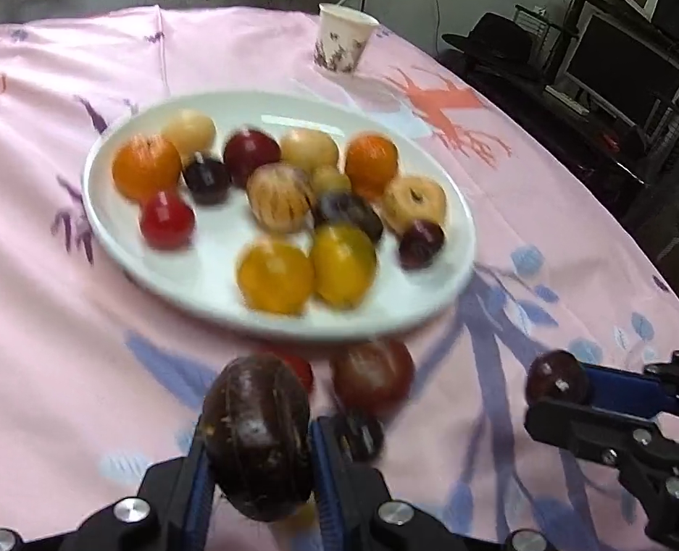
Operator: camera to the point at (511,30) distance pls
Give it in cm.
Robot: 111.9cm
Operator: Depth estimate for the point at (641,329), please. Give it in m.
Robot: 0.319m
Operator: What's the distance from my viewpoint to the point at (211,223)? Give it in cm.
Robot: 26.7cm
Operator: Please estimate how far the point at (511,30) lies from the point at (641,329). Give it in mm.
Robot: 1143mm
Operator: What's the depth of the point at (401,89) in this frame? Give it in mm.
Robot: 512mm
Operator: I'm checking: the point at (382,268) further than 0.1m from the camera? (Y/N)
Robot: Y
